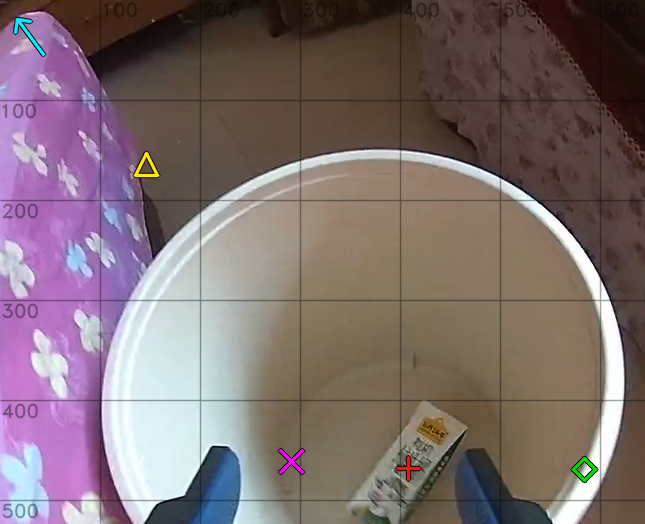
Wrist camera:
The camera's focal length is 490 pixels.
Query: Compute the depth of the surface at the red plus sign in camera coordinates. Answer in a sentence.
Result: It's about 37.3 cm away.
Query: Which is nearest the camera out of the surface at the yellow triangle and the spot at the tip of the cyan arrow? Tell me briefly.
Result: The spot at the tip of the cyan arrow.
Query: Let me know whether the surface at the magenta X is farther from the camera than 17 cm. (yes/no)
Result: Yes
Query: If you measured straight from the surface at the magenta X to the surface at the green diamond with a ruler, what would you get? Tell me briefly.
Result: Close to 30.6 cm.
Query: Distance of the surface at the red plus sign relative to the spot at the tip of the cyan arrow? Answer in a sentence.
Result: That's roughly 74.4 cm.
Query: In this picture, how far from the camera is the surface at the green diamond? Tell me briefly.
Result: 16.1 cm or so.
